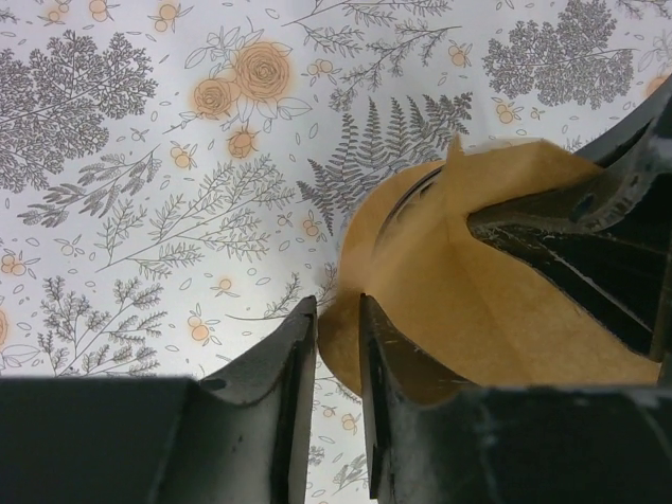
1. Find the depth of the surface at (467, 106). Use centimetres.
32.9
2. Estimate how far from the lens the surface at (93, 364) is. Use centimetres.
31.4
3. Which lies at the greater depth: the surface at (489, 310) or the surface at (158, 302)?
surface at (158, 302)
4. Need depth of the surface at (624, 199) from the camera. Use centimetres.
7.1
